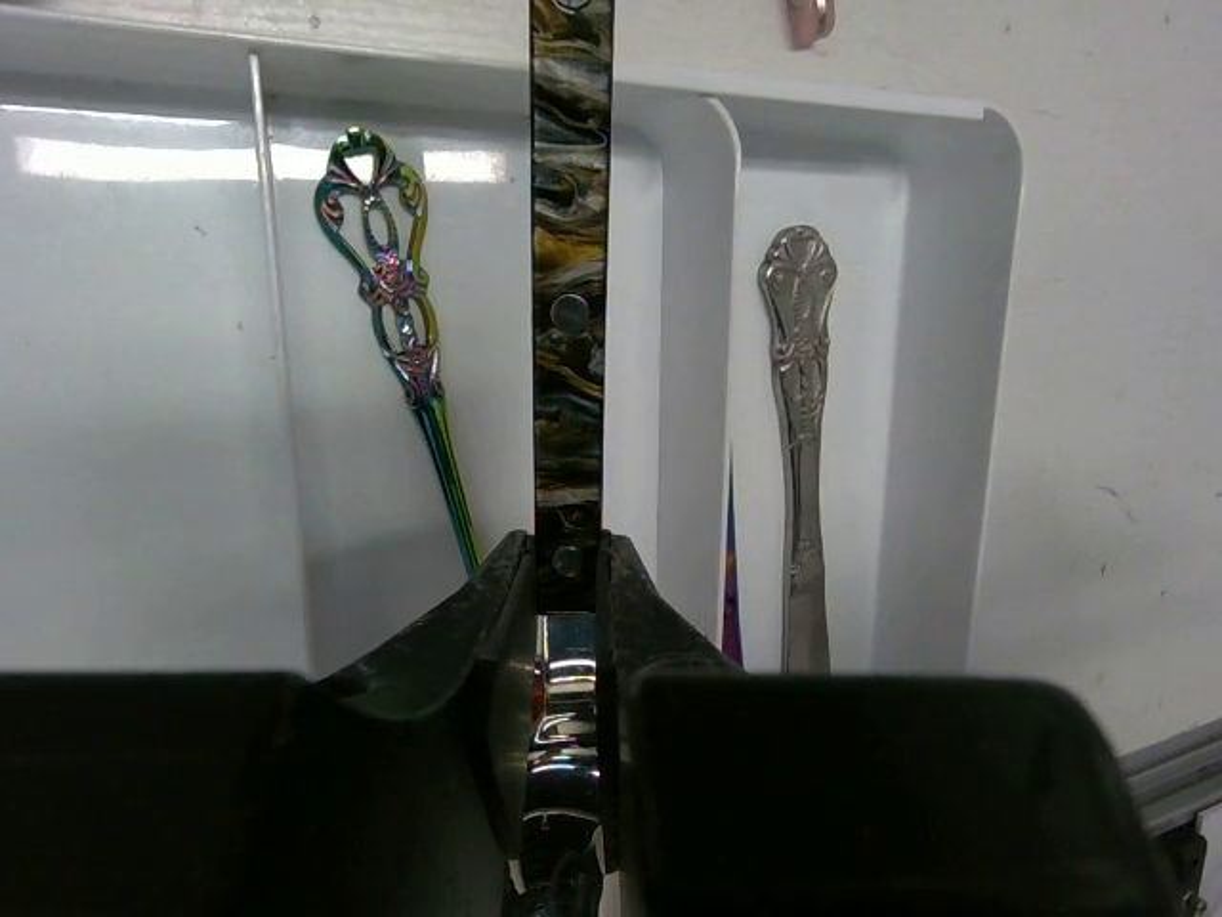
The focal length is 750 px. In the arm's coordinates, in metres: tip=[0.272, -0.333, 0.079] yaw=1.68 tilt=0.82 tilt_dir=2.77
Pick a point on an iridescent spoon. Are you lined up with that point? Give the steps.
Iridescent spoon: pixel (396, 314)
Spot straight below the gripper: (479, 491)
Gap right in the picture ≈ -0.020 m
Gap up in the picture ≈ 0.046 m
Picture right, in the arm's axes = (cos(yaw), sin(yaw)) = (cos(1.68), sin(1.68)) = (-0.109, 0.994)
Picture up, in the arm's axes = (-sin(yaw), cos(yaw)) = (-0.994, -0.109)
Move = gap right × picture right + gap up × picture up = -0.020 × (-0.109, 0.994) + 0.046 × (-0.994, -0.109) = (-0.044, -0.025) m
New position = tip + move = (0.272, -0.333) + (-0.044, -0.025) = (0.228, -0.358) m
Length of the move = √((-0.044)² + (-0.025)²) = 0.051 m
Lined up (within 0.02 m)? 0.051 ≥ 0.02, so no
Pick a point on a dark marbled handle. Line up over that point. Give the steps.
Dark marbled handle: pixel (573, 232)
Spot straight below the gripper: (479, 491)
Gap right in the picture ≈ -0.009 m (measured in the arm's xy plane; from this camera angle, the point appears right of the landing spot)
Gap up in the picture ≈ 0.057 m
Picture right, in the arm's axes = (cos(yaw), sin(yaw)) = (cos(1.68), sin(1.68)) = (-0.109, 0.994)
Picture up, in the arm's axes = (-sin(yaw), cos(yaw)) = (-0.994, -0.109)
Move = gap right × picture right + gap up × picture up = -0.009 × (-0.109, 0.994) + 0.057 × (-0.994, -0.109) = (-0.056, -0.015) m
New position = tip + move = (0.272, -0.333) + (-0.056, -0.015) = (0.216, -0.348) m
Length of the move = √((-0.056)² + (-0.015)²) = 0.058 m
Already lined up (within 0.02 m)? 0.058 ≥ 0.02, so no
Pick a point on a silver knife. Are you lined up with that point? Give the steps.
Silver knife: pixel (799, 440)
Spot straight below the gripper: (479, 491)
Gap right in the picture ≈ 0.104 m
Gap up in the picture ≈ 0.008 m
Picture right, in the arm's axes = (cos(yaw), sin(yaw)) = (cos(1.68), sin(1.68)) = (-0.109, 0.994)
Picture up, in the arm's axes = (-sin(yaw), cos(yaw)) = (-0.994, -0.109)
Move = gap right × picture right + gap up × picture up = 0.104 × (-0.109, 0.994) + 0.008 × (-0.994, -0.109) = (-0.019, 0.103) m
New position = tip + move = (0.272, -0.333) + (-0.019, 0.103) = (0.253, -0.230) m
Length of the move = √((-0.019)² + 0.103²) = 0.105 m
Lined up (within 0.02 m)? 0.105 ≥ 0.02, so no
